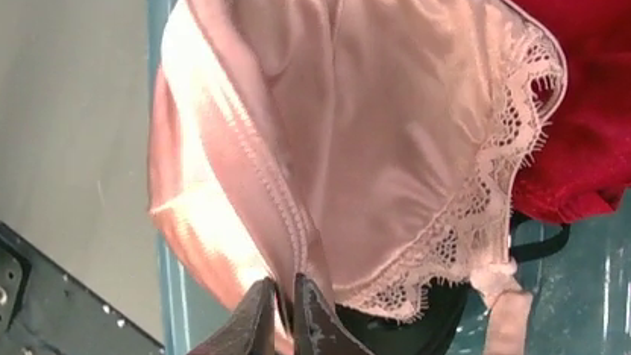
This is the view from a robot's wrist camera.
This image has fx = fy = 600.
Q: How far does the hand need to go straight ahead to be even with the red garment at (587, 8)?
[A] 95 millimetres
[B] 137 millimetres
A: B
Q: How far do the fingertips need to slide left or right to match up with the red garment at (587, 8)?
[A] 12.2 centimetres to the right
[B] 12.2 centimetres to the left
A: A
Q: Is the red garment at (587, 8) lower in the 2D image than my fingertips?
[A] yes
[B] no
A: B
